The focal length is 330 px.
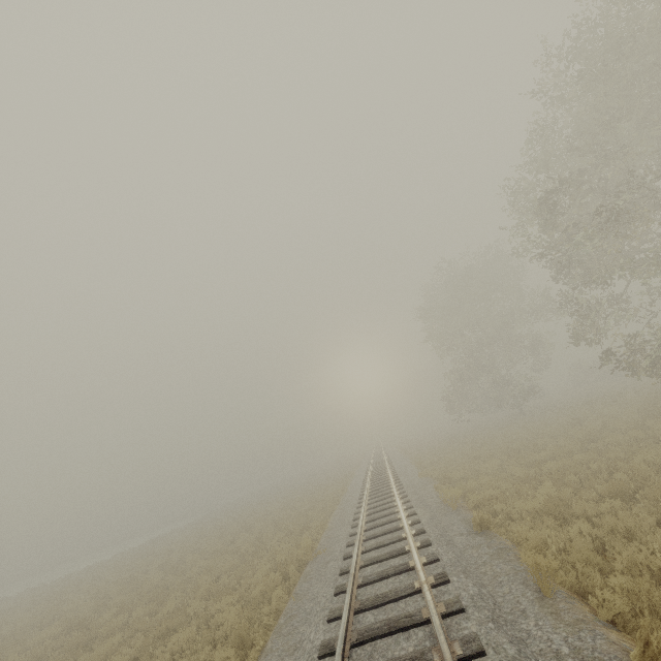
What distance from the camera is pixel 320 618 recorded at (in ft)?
22.0

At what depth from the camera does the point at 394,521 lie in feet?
37.7

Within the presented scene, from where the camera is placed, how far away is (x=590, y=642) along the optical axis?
414 centimetres

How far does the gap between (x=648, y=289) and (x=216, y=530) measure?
1314 inches

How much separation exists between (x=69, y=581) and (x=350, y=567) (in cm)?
2919

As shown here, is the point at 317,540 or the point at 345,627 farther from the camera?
the point at 317,540

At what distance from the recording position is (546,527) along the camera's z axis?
7848 mm

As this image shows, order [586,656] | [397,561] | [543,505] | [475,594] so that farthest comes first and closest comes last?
[543,505] → [397,561] → [475,594] → [586,656]

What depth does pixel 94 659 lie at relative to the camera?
9.16m

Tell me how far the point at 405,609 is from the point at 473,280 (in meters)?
31.2

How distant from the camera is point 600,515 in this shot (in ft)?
25.9

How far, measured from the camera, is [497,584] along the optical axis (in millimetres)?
6031

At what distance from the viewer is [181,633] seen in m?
8.70

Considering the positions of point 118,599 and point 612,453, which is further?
point 118,599

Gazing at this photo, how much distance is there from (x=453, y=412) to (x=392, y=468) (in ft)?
38.3

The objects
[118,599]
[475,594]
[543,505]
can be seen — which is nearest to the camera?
[475,594]

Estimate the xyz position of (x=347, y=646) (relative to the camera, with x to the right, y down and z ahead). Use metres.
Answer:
(0.27, 5.08, 5.32)

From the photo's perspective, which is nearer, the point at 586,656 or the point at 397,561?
the point at 586,656

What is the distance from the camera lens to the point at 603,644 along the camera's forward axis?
13.3 feet

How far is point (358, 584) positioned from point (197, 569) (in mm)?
12880

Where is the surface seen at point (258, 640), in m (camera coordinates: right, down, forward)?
(-1.58, 6.84, 7.29)

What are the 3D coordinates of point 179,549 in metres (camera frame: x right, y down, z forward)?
(-10.85, 15.74, 23.70)
